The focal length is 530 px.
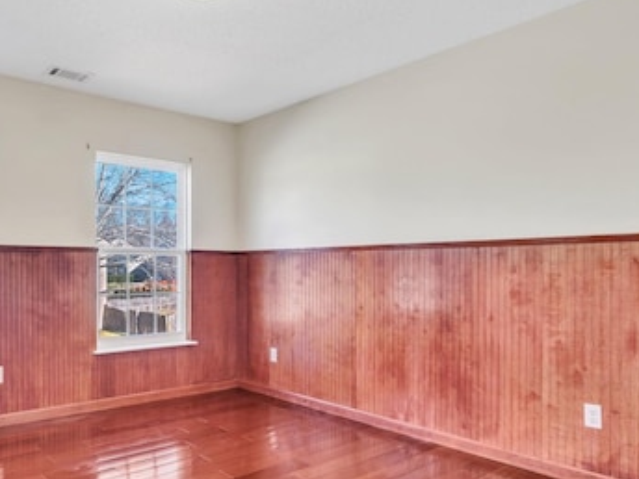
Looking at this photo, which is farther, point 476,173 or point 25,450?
point 476,173

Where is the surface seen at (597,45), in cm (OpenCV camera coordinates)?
(140, -100, 318)

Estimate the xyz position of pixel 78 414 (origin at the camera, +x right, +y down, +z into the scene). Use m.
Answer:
(-1.85, 1.35, 3.75)

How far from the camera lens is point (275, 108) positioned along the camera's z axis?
15.8 ft

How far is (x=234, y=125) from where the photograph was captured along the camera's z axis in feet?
17.0

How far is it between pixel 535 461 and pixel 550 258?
45.1 inches

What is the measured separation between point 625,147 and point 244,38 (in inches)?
84.3

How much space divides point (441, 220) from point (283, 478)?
1951 millimetres

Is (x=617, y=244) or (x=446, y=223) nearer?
(x=617, y=244)

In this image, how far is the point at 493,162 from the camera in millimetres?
3534

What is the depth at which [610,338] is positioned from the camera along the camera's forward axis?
10.0ft

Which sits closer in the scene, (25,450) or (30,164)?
(25,450)

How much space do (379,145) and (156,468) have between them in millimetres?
2694

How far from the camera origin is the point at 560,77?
3.30m

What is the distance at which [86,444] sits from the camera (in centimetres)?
311

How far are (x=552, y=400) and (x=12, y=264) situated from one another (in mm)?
3588

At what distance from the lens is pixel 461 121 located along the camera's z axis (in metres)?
3.68

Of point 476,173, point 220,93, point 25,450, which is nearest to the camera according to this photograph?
point 25,450

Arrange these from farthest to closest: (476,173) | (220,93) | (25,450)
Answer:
(220,93) > (476,173) > (25,450)

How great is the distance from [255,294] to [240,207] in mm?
861

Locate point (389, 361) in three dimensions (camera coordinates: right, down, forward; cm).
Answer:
(47, 88, 394)

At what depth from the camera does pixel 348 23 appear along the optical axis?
323 centimetres

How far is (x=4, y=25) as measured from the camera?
286cm
